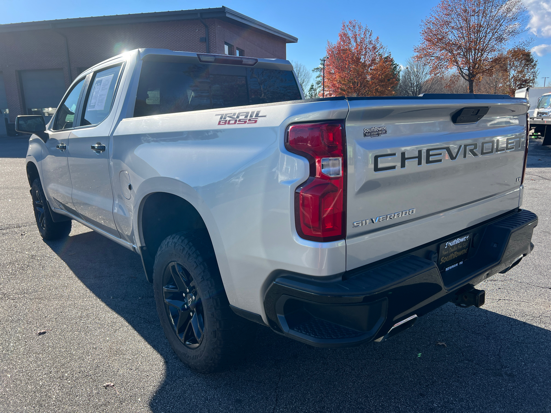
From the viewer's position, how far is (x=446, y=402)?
85.8 inches

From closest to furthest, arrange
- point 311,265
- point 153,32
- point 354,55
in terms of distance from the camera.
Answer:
point 311,265, point 153,32, point 354,55

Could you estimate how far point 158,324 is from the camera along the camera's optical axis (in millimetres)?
3115

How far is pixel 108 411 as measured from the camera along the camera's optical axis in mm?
2191

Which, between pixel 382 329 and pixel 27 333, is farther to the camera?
pixel 27 333

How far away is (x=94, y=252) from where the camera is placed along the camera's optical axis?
190 inches

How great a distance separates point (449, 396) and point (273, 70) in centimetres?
317

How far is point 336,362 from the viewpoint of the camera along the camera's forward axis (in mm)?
2576

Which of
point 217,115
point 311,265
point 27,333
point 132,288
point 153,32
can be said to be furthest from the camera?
point 153,32

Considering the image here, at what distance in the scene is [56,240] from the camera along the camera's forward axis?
206 inches

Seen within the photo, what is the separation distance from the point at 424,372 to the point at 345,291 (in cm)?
122

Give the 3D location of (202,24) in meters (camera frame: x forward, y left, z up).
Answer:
(22.20, 4.11, 10.21)

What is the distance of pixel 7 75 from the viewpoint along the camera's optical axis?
25.5 metres

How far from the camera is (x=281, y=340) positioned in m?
2.85

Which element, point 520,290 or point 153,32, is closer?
point 520,290

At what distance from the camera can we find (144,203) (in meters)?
2.72

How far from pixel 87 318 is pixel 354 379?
7.10 ft

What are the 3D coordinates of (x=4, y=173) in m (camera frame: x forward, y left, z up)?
(11.48, 7.87, 0.95)

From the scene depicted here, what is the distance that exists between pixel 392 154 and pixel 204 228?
4.24 feet

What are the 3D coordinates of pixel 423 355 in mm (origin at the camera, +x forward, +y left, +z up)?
(2629, -980, -987)

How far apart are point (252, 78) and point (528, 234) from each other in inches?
104

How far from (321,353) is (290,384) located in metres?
0.40

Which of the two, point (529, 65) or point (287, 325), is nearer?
point (287, 325)
